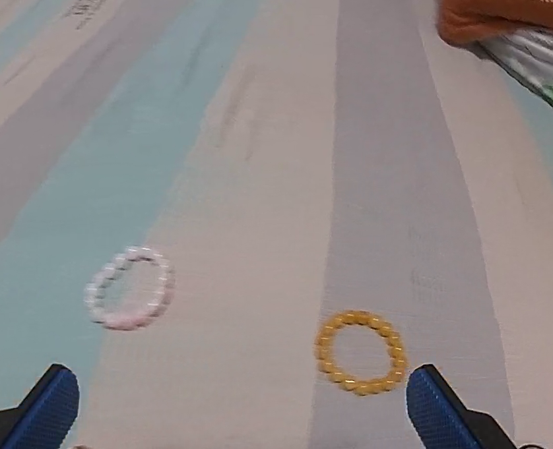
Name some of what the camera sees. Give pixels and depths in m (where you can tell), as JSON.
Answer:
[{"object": "mattress", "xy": [533, 291], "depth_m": 0.310}, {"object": "yellow bracelet", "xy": [359, 351]}]

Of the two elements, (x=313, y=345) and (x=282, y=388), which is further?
(x=313, y=345)

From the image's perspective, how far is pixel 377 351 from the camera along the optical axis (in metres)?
0.270

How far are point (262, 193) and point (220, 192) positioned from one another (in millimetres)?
39

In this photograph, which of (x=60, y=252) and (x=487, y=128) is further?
(x=487, y=128)

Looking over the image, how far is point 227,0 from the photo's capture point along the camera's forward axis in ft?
2.282

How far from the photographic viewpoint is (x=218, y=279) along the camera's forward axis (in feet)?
1.004

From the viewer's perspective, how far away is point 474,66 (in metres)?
0.600

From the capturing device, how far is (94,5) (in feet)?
2.338

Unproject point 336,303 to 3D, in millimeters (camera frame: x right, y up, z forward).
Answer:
(45, -58, 295)

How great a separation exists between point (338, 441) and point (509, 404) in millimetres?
134

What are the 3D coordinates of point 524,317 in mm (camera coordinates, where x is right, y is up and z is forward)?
(212, -73, 292)

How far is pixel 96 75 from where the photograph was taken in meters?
0.528

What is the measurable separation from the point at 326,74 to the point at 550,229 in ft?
1.136

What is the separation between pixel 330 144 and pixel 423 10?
50.1 cm

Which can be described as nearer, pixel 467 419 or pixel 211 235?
pixel 467 419

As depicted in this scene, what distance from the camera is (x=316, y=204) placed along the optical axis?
366 millimetres

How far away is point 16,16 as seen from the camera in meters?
0.706
